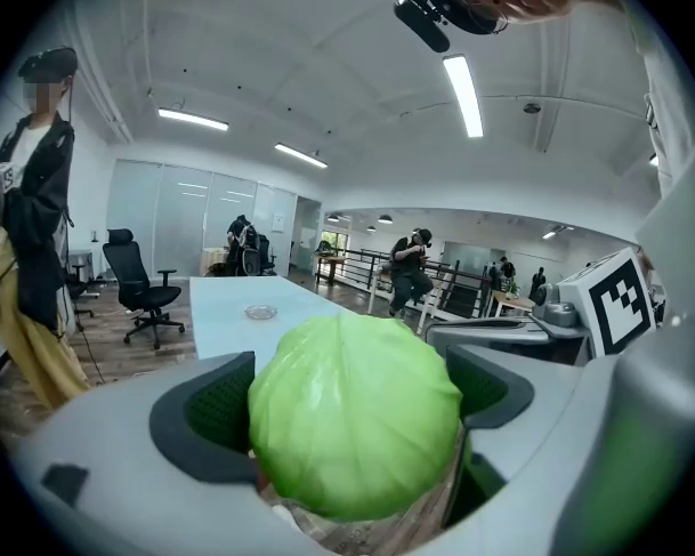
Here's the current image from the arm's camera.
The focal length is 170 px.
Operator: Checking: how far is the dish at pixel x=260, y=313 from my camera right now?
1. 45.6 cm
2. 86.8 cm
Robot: 2
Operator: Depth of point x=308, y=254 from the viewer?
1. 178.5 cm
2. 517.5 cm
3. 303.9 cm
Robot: 2
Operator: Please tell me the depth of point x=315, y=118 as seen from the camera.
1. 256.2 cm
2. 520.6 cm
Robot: 1
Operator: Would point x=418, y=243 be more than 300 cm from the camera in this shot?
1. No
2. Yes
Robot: 1
